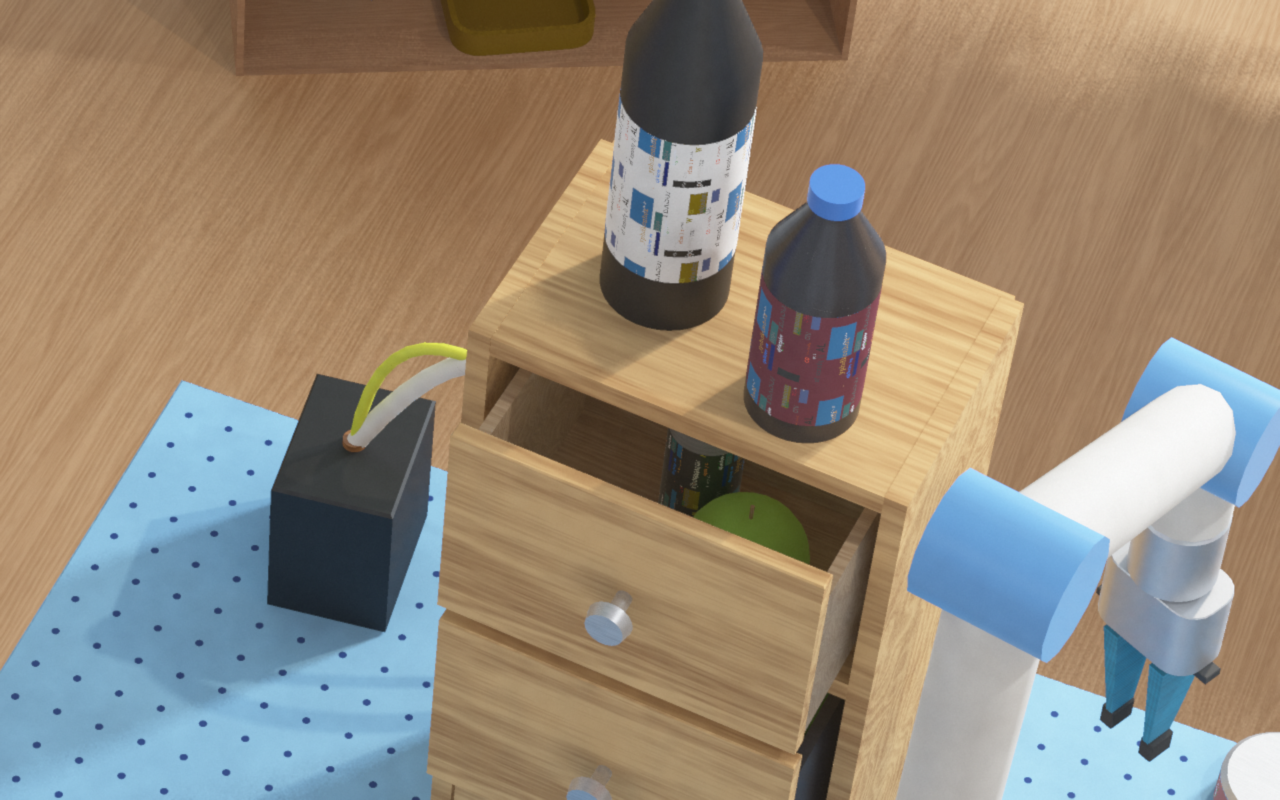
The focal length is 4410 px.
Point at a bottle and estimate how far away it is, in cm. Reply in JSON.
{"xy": [816, 313], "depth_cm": 240.2}
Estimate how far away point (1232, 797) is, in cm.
295.7
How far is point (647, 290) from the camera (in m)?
2.508
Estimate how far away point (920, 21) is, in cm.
468.6
